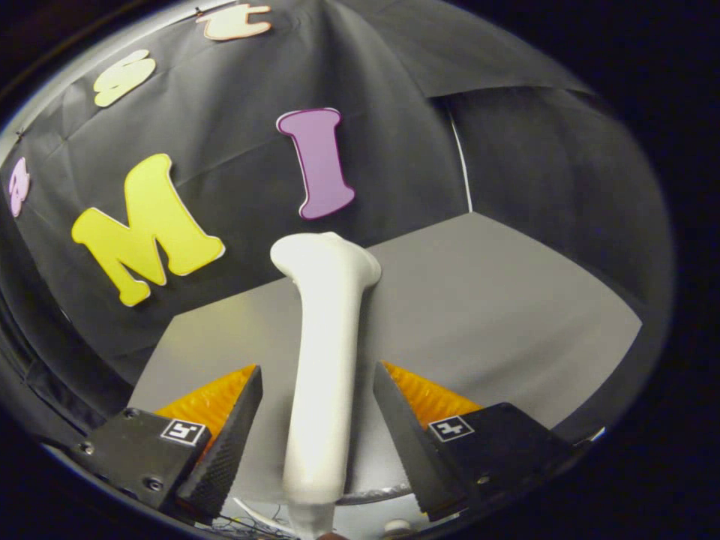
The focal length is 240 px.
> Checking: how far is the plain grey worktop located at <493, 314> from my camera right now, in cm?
18.0cm
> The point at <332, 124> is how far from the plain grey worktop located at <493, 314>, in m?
0.533m
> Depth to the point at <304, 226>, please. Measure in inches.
21.6in
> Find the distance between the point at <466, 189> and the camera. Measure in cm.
58.5cm
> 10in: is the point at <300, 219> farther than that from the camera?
yep
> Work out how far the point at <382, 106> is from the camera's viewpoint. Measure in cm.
44.7cm
